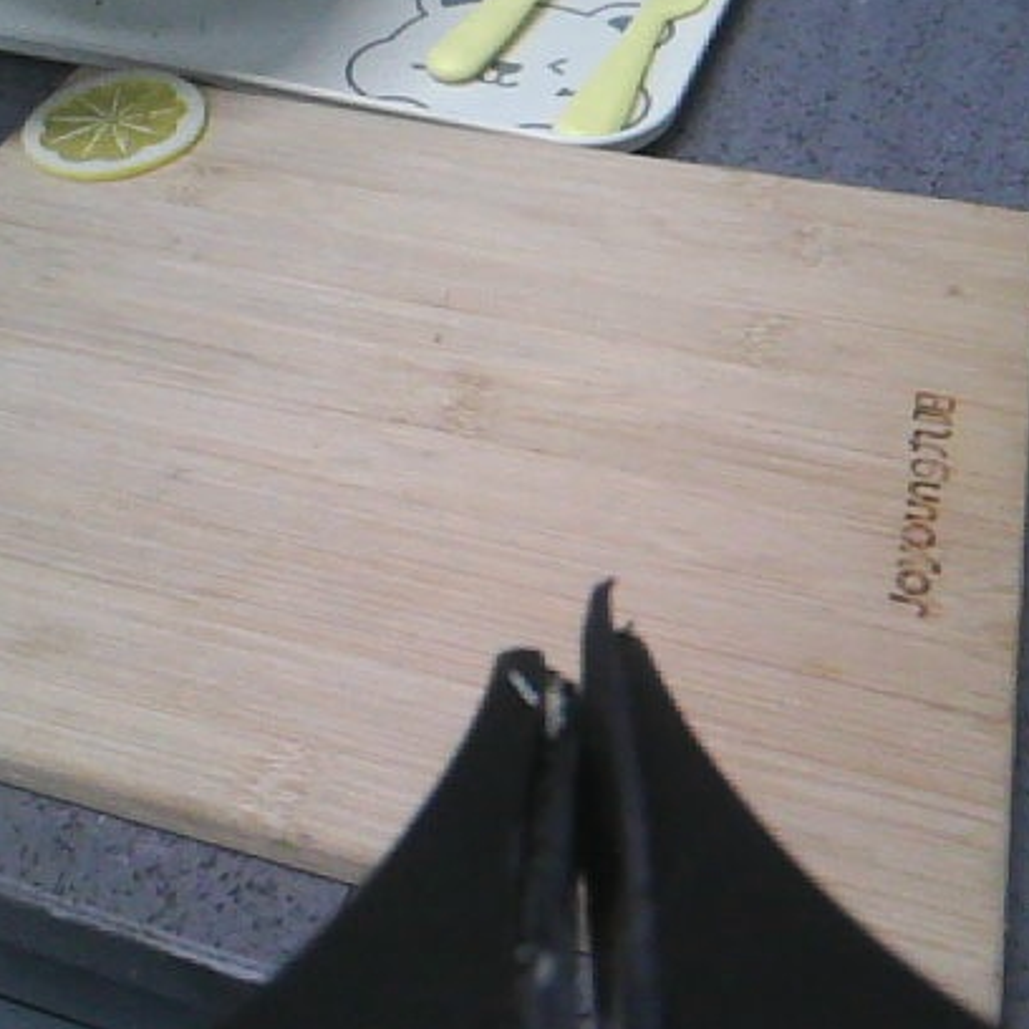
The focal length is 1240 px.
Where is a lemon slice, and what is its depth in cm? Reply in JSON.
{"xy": [114, 124], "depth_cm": 41.3}
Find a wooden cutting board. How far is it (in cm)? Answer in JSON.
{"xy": [170, 498], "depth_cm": 30.9}
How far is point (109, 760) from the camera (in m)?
0.262
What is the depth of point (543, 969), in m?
0.067
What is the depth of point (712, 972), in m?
0.065
